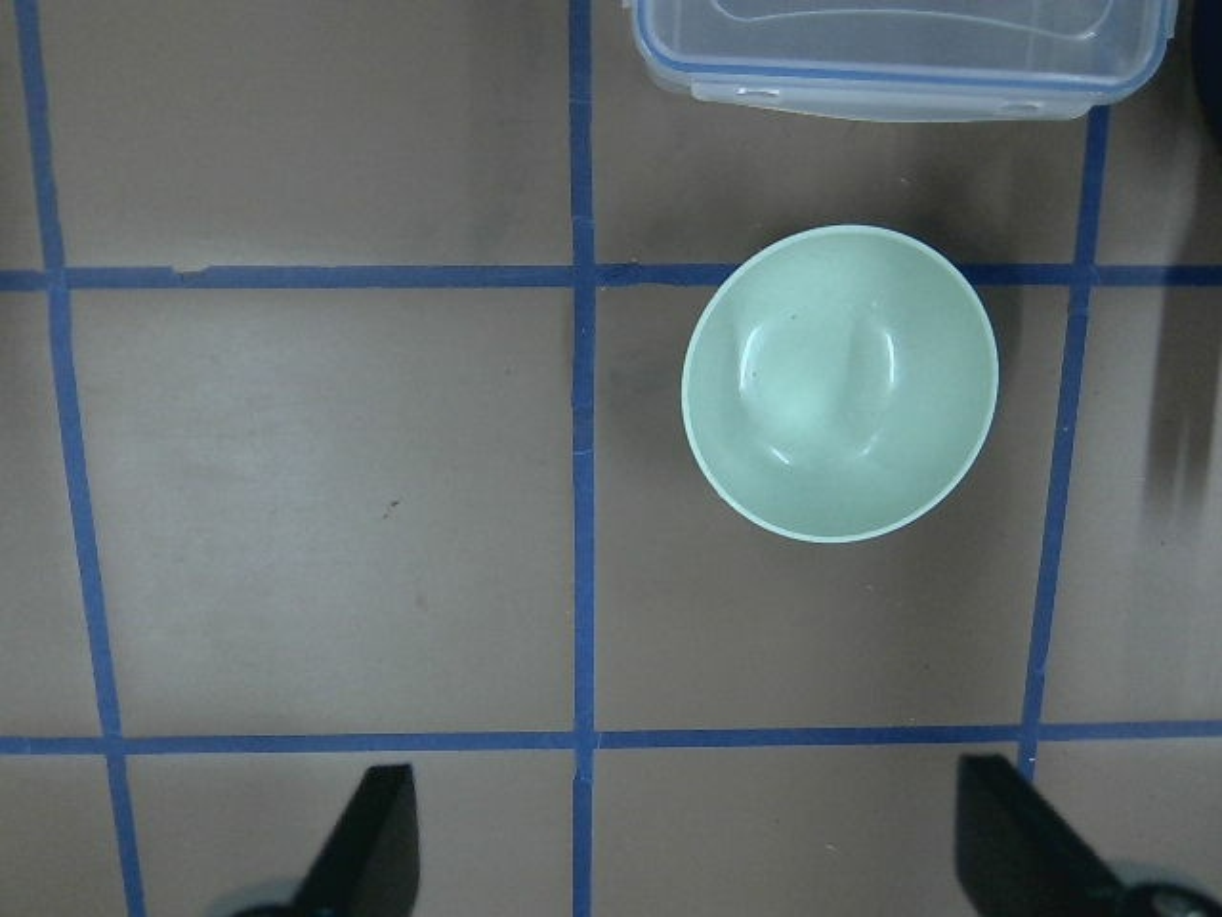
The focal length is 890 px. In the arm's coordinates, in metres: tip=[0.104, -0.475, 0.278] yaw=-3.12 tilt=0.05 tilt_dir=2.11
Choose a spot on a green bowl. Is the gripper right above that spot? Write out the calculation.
Green bowl: at (842, 362)
Where the gripper would land: (627, 489)
Gap right in the image ≈ 0.104 m
Gap up in the image ≈ 0.061 m
Image right, in the arm's axes = (cos(yaw), sin(yaw)) = (cos(-3.12), sin(-3.12)) = (-1.000, -0.022)
Image up, in the arm's axes = (-sin(yaw), cos(yaw)) = (0.022, -1.000)
Move = gap right × image right + gap up × image up = 0.104 × (-1.000, -0.022) + 0.061 × (0.022, -1.000) = (-0.103, -0.063) m
New position = tip + move = (0.104, -0.475) + (-0.103, -0.063) = (0.001, -0.538) m
Length of the move = √((-0.103)² + (-0.063)²) = 0.121 m
Lined up (within 0.02 m)? 0.121 ≥ 0.02, so no
